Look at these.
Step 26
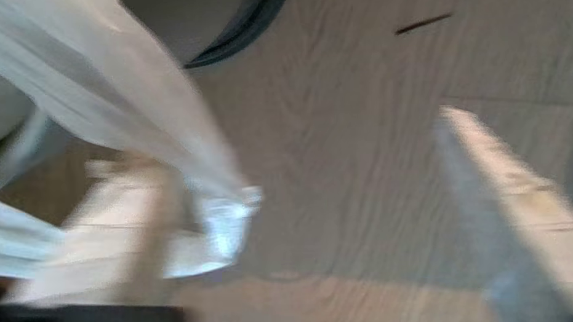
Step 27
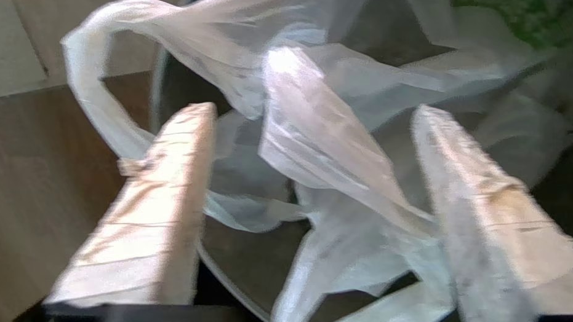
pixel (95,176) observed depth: 0.785 m
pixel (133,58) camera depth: 0.603 m
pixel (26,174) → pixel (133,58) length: 0.494 m
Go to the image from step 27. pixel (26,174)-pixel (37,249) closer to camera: pixel (26,174)
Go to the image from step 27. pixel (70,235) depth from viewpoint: 0.938 m
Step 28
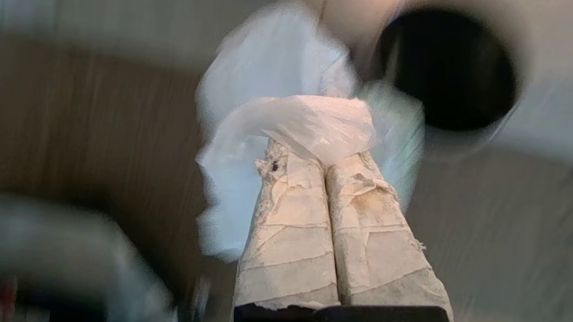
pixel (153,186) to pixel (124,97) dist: 0.192 m
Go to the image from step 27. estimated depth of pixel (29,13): 0.653 m
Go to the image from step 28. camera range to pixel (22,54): 0.794 m
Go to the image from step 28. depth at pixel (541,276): 0.854 m
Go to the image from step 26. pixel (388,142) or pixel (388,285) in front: pixel (388,142)
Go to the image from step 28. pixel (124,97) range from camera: 0.804 m
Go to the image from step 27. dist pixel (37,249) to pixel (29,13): 0.650 m
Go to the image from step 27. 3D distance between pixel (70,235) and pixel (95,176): 0.247 m
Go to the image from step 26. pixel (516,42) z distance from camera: 0.392 m
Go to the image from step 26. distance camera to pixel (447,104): 0.422 m
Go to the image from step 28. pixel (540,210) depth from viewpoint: 0.850 m
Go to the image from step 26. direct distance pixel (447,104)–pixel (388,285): 0.249 m
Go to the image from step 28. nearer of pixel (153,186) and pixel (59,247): pixel (59,247)
